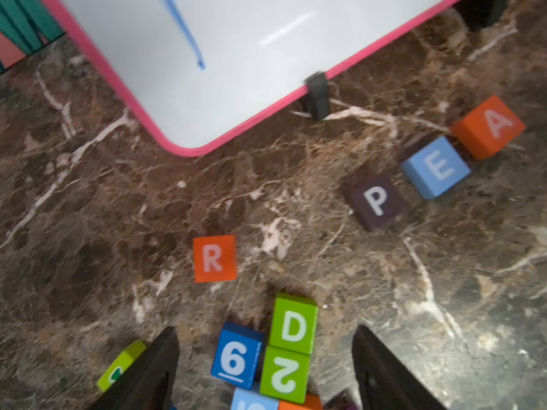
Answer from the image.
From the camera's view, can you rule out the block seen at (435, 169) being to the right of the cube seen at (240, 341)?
no
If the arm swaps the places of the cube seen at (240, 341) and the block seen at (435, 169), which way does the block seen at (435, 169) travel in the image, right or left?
left
